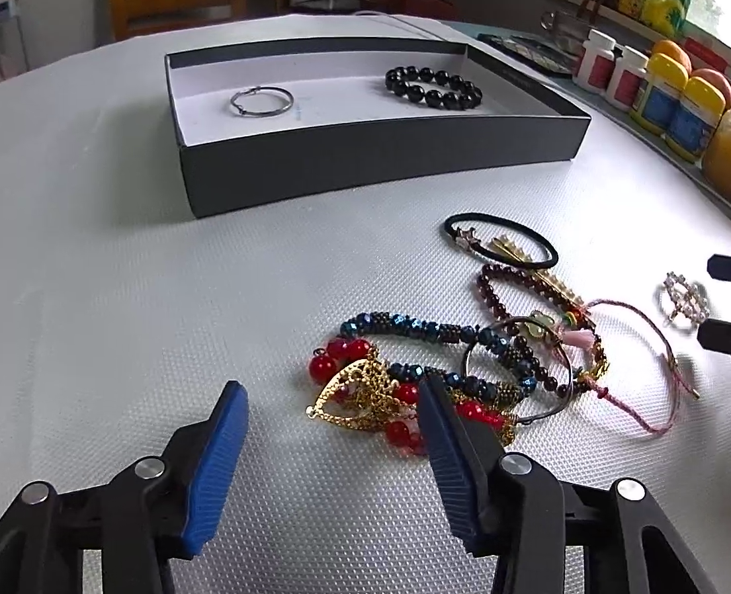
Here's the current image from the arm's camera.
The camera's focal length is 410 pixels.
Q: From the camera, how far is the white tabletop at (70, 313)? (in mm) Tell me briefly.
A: It's roughly 139 mm from the lens.
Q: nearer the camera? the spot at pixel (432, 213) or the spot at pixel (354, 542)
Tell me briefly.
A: The spot at pixel (354, 542).
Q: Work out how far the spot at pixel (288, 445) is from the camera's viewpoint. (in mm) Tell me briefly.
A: Maybe 123 mm.
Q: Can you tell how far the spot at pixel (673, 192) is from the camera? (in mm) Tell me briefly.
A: The depth is 307 mm.
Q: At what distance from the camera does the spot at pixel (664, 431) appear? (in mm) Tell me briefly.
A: Roughly 140 mm from the viewpoint.
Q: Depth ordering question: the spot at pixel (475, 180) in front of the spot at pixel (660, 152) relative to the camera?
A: yep
